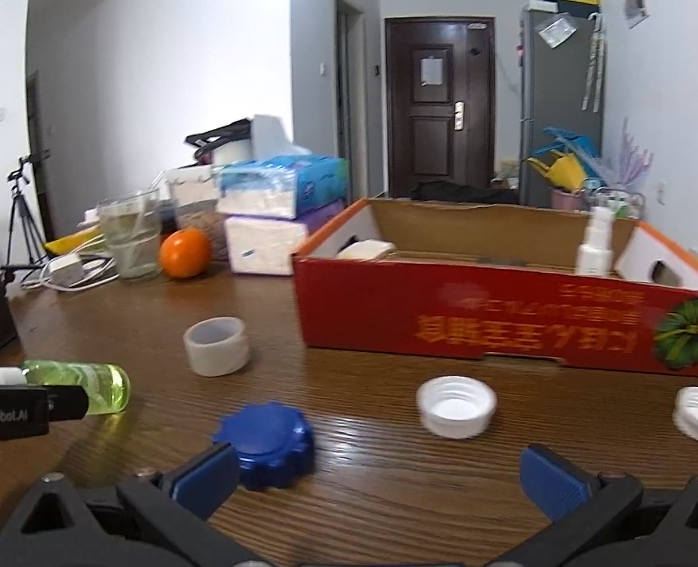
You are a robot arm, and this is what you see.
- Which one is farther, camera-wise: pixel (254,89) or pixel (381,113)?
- Pixel (381,113)
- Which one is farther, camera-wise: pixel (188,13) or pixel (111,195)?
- Pixel (111,195)
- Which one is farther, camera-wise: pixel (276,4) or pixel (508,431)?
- Pixel (276,4)
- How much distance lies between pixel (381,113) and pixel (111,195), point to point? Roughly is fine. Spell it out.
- Nine feet
